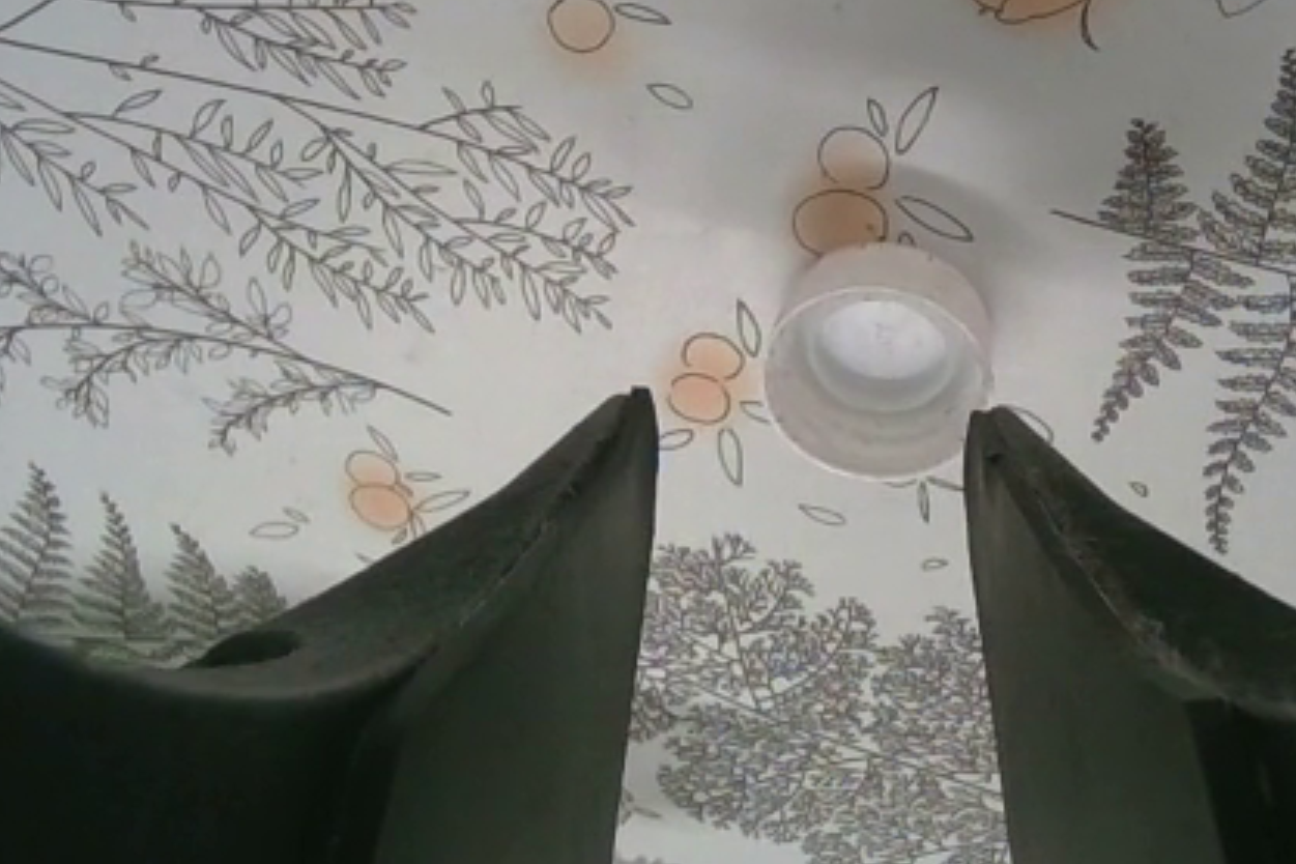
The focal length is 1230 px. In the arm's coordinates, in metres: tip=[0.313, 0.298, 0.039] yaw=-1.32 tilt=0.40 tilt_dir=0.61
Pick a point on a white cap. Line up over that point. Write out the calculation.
White cap: pixel (881, 358)
Where the gripper would land: (836, 329)
Offset right in the image ≈ 0.006 m
Offset up in the image ≈ -0.004 m
Image right, in the arm's axes = (cos(yaw), sin(yaw)) = (cos(-1.32), sin(-1.32)) = (0.248, -0.969)
Image up, in the arm's axes = (-sin(yaw), cos(yaw)) = (0.969, 0.248)
Move = offset right × image right + offset up × image up = 0.006 × (0.248, -0.969) + (-0.004) × (0.969, 0.248) = (-0.002, -0.007) m
Goal = tip + move = (0.313, 0.298) + (-0.002, -0.007) = (0.311, 0.291) m
Distance to move = √((-0.002)² + (-0.007)²) = 0.007 m
Lined up already (within 0.02 m)? 0.007 < 0.02, so yes
